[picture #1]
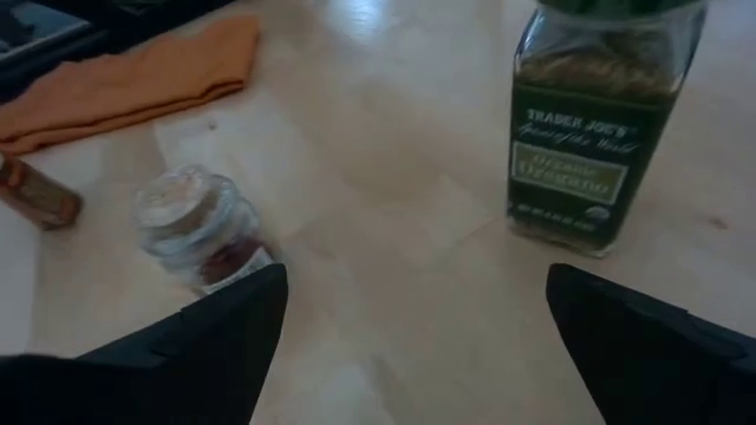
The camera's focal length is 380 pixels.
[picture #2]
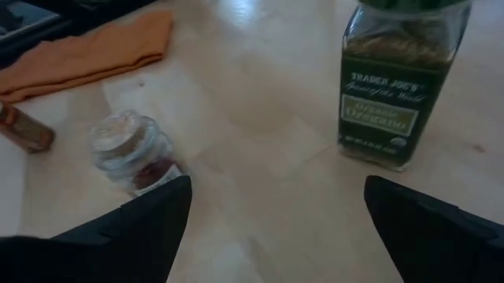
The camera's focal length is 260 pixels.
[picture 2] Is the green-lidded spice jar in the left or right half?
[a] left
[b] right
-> b
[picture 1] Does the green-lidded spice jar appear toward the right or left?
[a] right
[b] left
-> a
